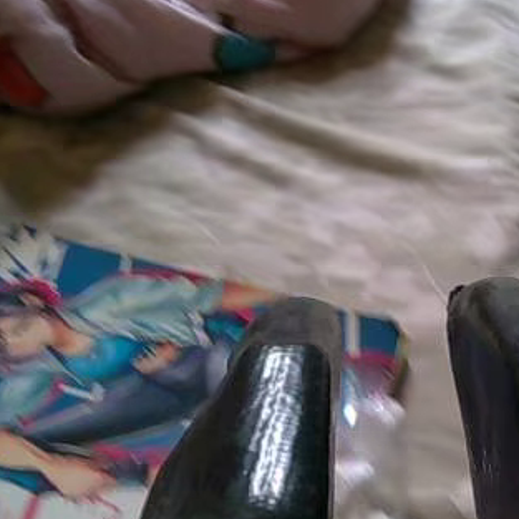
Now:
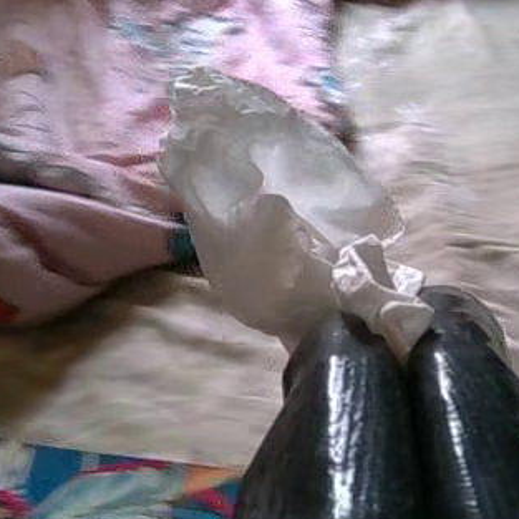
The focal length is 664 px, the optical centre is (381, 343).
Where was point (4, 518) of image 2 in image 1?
[38, 306]
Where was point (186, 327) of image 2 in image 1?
[225, 143]
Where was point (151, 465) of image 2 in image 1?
[186, 276]
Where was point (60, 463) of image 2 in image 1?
[93, 262]
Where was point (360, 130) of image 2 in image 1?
out of view
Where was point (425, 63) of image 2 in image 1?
out of view
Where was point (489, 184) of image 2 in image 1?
out of view
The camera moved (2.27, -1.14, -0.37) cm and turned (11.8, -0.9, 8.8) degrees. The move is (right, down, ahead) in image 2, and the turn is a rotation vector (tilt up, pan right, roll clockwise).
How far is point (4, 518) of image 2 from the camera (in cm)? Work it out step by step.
In image 1: (38, 306)
Lens distortion: small
With the camera's turn undone = (38, 306) rotated by (-11.8, 0.9, -8.8) degrees = (54, 496)
Shift in x = 54 - 4 = 50 px
Pixels from centre = 54 - 381 = -327 px
Depth = (focal length × move right - pixels from centre × move ahead) / shift = (664 × 2.27 - (-327) × (-0.37)) / 50 = (1507.28 - 120.99) / 50 = 1386.29 / 50 = 27.7 cm
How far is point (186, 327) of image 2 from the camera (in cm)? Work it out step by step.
In image 1: (225, 143)
Lens distortion: small
With the camera's turn undone = (225, 143) rotated by (-11.8, 0.9, -8.8) degrees = (224, 309)
Shift in x = 224 - 186 = 38 px
Pixels from centre = 224 - 381 = -157 px
Depth = (focal length × move right - pixels from centre × move ahead) / shift = (664 × 2.27 - (-157) × (-0.37)) / 38 = (1507.28 - 58.09) / 38 = 1449.19 / 38 = 38.1 cm
